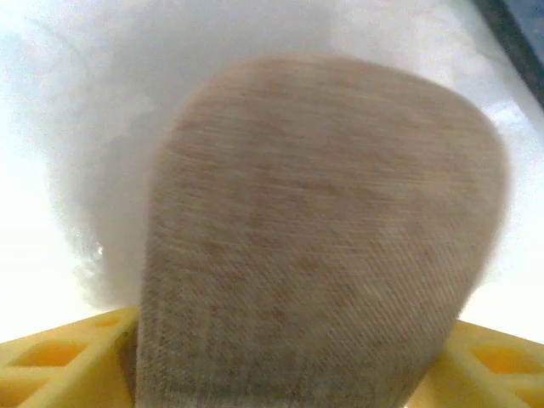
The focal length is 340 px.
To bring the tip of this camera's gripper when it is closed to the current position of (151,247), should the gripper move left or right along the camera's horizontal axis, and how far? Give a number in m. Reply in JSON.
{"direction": "left", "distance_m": 0.022}

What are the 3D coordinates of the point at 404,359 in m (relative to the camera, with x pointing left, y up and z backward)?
(-0.025, -0.029, -0.062)

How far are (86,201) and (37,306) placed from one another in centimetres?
3.9

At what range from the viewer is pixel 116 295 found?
94mm

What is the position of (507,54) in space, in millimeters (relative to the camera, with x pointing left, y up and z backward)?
(-49, 31, -68)

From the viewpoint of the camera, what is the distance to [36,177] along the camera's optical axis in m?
0.076

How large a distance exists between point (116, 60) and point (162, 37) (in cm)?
1.0

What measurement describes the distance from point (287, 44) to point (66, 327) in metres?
0.080

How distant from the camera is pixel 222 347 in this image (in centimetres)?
5.9

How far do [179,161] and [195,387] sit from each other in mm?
42

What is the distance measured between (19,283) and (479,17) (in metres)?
0.126

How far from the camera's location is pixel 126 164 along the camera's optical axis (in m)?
0.076

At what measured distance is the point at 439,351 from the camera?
0.214 feet

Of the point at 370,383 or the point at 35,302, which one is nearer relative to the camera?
the point at 370,383

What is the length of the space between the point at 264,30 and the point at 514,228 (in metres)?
0.083

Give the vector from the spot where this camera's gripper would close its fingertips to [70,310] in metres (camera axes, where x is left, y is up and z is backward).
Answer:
(0.059, 0.003, -0.001)

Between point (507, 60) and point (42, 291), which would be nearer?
point (507, 60)

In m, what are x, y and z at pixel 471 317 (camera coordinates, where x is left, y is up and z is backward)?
(-0.064, -0.036, -0.105)

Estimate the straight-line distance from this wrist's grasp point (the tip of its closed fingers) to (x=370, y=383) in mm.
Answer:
36

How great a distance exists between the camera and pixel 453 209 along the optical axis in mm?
56

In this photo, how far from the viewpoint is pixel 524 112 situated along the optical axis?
75 millimetres

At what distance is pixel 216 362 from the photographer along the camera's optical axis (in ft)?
0.197

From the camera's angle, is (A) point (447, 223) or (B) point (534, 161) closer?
(A) point (447, 223)

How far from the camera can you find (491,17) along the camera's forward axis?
0.064 meters
